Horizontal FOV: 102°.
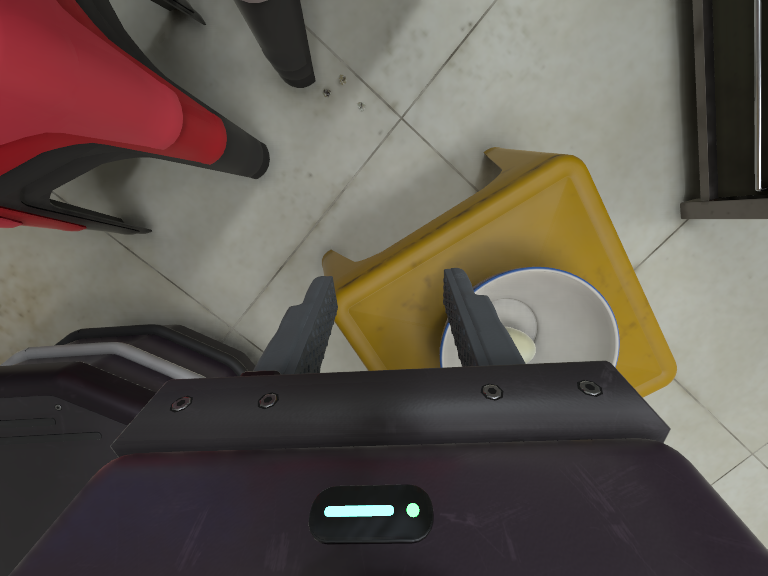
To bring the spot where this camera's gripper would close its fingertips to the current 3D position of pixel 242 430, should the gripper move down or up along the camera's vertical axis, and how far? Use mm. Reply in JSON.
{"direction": "down", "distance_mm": 29}

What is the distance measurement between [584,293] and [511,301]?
0.066 meters

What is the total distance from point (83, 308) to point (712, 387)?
1261mm

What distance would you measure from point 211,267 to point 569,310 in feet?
1.910

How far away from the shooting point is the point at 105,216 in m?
0.532

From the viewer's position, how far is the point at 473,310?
0.392 feet

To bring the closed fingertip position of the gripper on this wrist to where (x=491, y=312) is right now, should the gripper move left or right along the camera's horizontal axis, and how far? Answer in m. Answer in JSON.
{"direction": "right", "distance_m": 0.038}

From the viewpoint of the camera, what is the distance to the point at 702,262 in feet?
1.881

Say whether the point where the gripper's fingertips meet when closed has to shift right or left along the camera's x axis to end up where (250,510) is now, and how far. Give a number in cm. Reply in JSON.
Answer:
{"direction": "left", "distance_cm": 2.4}

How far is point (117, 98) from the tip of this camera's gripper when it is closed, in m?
0.305

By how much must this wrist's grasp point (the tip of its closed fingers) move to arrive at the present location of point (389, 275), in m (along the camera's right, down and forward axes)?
(0.003, -0.013, 0.152)

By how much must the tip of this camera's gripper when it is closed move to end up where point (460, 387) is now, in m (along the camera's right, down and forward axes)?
(0.015, 0.022, -0.094)

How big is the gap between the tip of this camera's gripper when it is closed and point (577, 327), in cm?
22.1

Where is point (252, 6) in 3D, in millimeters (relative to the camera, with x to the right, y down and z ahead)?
(-147, -314, 346)

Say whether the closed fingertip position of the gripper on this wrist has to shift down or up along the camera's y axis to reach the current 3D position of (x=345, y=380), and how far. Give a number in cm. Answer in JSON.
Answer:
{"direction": "down", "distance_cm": 2.2}

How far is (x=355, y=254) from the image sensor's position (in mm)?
577

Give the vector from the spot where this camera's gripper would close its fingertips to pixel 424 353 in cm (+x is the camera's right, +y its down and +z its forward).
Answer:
(4.1, 7.0, 17.0)

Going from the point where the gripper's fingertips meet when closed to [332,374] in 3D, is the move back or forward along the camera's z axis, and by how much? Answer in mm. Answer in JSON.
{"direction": "back", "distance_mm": 87}

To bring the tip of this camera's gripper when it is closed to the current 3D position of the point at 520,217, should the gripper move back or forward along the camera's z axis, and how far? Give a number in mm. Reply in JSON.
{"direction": "forward", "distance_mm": 138}

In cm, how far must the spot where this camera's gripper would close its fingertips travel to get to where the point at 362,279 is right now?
15.9
